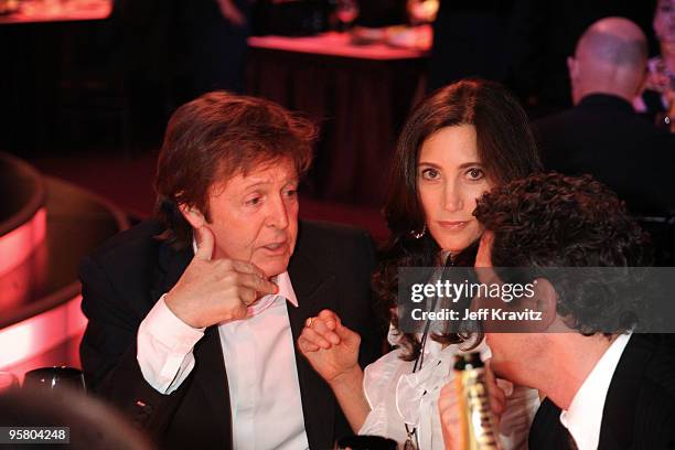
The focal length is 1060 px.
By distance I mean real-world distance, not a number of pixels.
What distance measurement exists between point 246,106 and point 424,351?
701 millimetres

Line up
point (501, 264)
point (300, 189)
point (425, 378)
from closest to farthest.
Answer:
point (501, 264)
point (425, 378)
point (300, 189)

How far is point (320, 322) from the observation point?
219 cm

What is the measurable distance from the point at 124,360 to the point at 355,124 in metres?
4.44

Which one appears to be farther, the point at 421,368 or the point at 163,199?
the point at 163,199

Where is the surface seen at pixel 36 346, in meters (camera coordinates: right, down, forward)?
(-0.97, 0.39, 3.44)

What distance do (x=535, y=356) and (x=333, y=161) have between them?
5.00 m

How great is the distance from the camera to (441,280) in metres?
2.27

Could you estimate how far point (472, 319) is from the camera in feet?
6.97

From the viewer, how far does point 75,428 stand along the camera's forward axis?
4.36ft

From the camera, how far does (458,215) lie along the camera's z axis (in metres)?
2.23

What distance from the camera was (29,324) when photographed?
3369 millimetres

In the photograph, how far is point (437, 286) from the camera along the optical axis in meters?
2.24

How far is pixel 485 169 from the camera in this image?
222cm

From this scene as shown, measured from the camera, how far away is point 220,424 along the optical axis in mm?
2334

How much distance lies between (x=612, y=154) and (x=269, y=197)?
1872mm

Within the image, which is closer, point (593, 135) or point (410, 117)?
point (410, 117)

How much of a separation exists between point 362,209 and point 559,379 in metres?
4.91

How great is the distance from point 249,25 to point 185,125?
15.1 feet

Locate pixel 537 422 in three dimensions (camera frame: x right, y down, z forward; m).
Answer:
(0.36, 0.36, 1.92)

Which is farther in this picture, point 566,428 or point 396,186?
point 396,186

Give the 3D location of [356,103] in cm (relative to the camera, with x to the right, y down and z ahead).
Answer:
(12, -75, 653)

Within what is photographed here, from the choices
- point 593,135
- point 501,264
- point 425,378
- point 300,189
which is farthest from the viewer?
point 593,135
